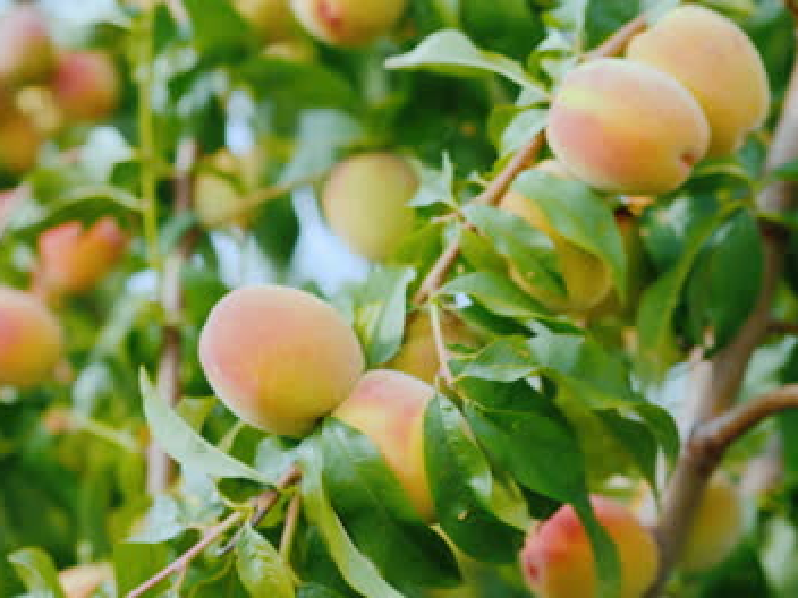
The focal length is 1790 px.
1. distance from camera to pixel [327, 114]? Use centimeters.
97.3
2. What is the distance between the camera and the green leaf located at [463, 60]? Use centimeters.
74.6
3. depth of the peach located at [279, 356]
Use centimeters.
68.4
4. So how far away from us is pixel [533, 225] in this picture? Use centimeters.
73.2
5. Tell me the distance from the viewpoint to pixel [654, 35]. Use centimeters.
74.4
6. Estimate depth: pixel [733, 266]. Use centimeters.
78.6
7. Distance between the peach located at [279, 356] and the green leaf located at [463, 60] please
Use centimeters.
15.7
